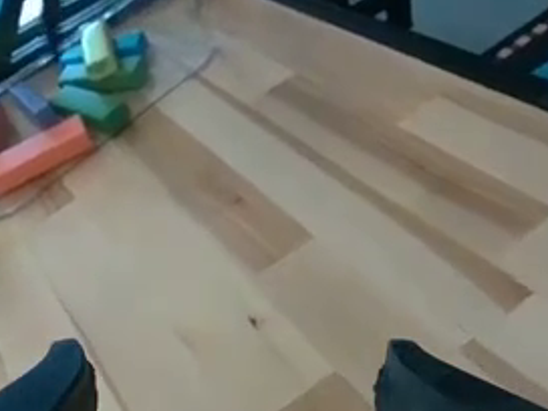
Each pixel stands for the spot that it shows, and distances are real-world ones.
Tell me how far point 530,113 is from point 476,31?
5.441ft

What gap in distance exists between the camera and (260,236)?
0.363 meters

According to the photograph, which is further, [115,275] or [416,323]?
[115,275]

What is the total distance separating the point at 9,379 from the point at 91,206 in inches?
5.25

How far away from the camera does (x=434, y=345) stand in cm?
28.9

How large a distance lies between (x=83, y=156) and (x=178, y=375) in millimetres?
221

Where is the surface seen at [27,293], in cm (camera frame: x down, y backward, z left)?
(5.2, -37.5, 14.9)

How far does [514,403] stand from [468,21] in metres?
2.035

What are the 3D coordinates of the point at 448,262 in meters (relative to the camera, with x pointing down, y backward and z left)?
(0.028, -0.320, -0.080)

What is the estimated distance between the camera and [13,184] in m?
0.454

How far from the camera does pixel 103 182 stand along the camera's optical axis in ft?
1.435

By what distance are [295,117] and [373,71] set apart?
6.1 centimetres

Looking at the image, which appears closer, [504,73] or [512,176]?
[512,176]

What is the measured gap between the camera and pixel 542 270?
305mm

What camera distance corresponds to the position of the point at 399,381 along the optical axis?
0.096 meters

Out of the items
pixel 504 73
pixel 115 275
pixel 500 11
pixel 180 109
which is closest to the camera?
pixel 115 275

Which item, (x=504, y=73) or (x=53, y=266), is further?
(x=504, y=73)

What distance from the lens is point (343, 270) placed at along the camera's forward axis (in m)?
0.331

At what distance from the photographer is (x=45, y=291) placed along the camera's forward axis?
14.61 inches

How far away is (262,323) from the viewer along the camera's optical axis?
0.318 m

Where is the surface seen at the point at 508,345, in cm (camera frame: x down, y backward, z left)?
(5.8, -28.1, -9.5)

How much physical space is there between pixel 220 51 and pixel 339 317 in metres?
0.285

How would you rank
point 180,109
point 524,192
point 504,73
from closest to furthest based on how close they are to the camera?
point 524,192 < point 504,73 < point 180,109
